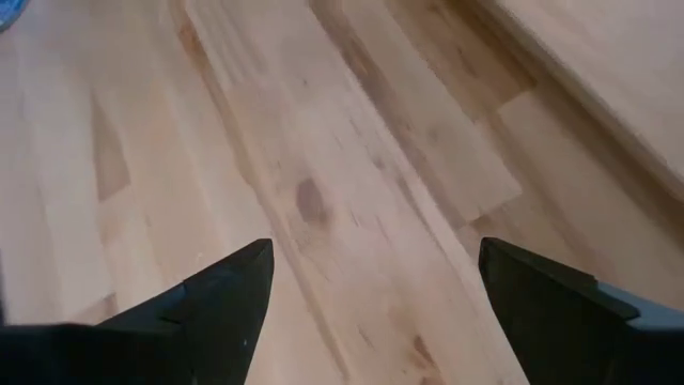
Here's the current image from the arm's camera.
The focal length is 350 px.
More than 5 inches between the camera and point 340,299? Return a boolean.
True
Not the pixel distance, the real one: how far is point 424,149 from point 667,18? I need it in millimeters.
121 millimeters.
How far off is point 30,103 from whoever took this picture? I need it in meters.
0.312 meters.
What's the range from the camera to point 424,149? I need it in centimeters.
21.1 centimeters.
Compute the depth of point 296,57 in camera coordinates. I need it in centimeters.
25.1 centimeters.
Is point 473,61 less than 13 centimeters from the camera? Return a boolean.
False
